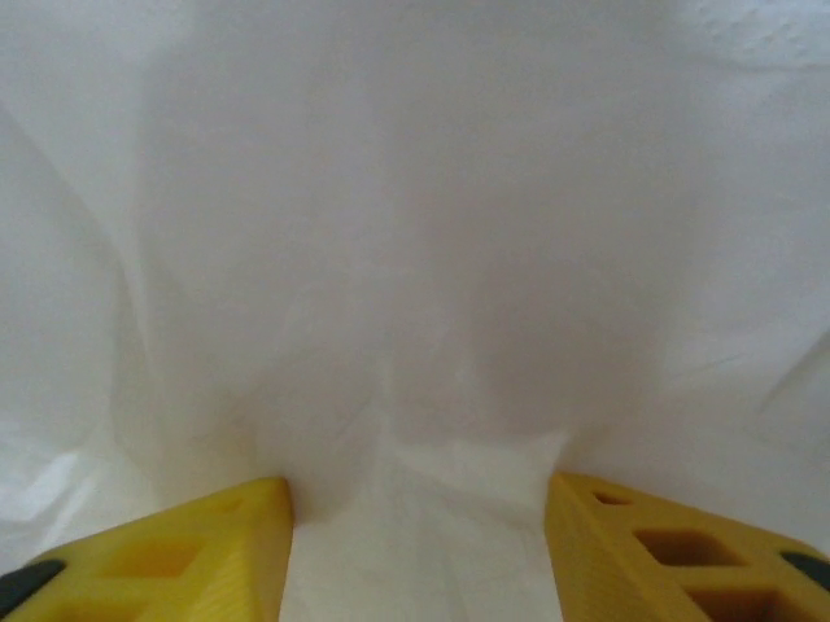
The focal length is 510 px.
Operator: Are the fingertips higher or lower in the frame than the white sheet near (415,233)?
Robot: lower
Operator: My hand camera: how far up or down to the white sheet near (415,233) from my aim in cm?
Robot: up by 5.0
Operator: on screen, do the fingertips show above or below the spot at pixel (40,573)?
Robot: above
